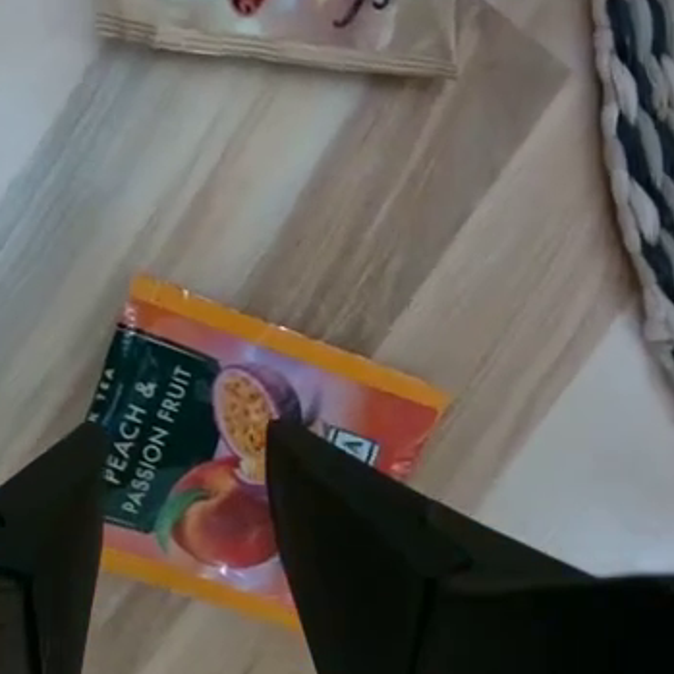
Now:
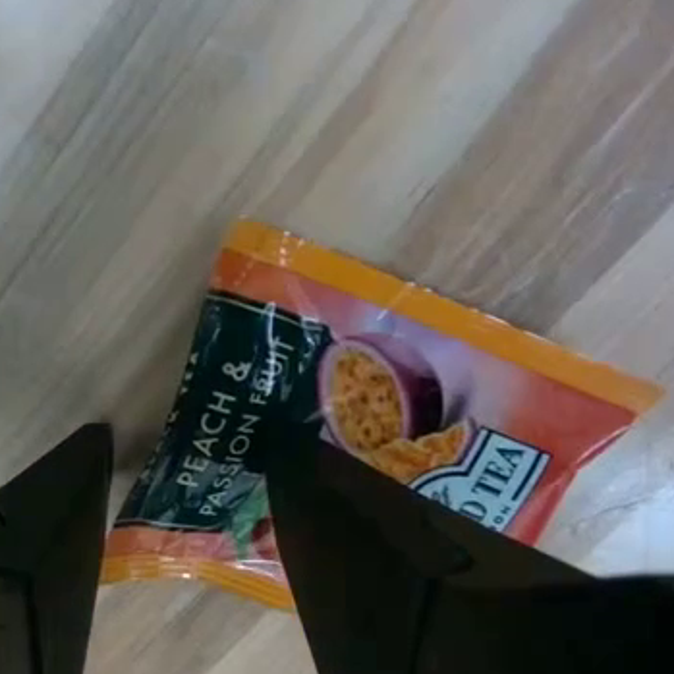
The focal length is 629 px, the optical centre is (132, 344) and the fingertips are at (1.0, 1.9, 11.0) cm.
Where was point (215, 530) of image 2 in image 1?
[138, 527]
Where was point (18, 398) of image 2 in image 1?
out of view
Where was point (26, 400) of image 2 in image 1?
out of view
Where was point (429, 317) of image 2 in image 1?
[287, 349]
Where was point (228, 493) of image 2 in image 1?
[146, 495]
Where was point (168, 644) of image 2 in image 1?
[107, 641]
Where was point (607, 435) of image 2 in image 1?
[421, 428]
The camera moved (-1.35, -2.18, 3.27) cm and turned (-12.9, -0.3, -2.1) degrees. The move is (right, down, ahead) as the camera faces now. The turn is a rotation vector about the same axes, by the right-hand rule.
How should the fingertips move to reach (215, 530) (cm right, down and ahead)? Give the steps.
Same point in image 1: (138, 527)
Lens distortion: small
With the camera's turn undone = (138, 527) rotated by (12.9, 0.3, 2.1) degrees = (137, 381)
Disparity in y = 381 - 530 = -149 px
Pixels from centre = 381 - 344 = 37 px
Depth = (focal length * move down - pixels from centre * move ahead) / disparity = (629 * (-2.18) - 37 * 3.27) / (-149) = (-1371.22 - 120.99) / (-149) = -1492.21 / (-149) = 10.0 cm
Right of the camera = (x - centre x) * depth / focal length = (215 - 132) * 10.0 / 629 = 1.3 cm
Down from the camera = (y - centre y) * depth / focal length = (530 - 344) * 10.0 / 629 = 3.0 cm
Offset = (right, down, depth) - fingertips = (1.3, 3.0, 10.0) - (1.0, 1.9, 11.0) = (0.3, 1.1, -1.0) cm
Between the fingers? yes
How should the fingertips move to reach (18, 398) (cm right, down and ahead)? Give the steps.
Same point in image 1: out of view, so can't triangulate
Depth by eye ≈ 9.4 cm
Right of the camera = (x - centre x) * depth / focal length = (18 - 132) * 9.4 / 629 = -1.7 cm
Down from the camera = (y - centre y) * depth / focal length = (398 - 344) * 9.4 / 629 = 0.8 cm
Offset = (right, down, depth) - fingertips = (-1.7, 0.8, 9.4) - (1.0, 1.9, 11.0) = (-2.7, -1.1, -1.6) cm
Between the fingers? maybe
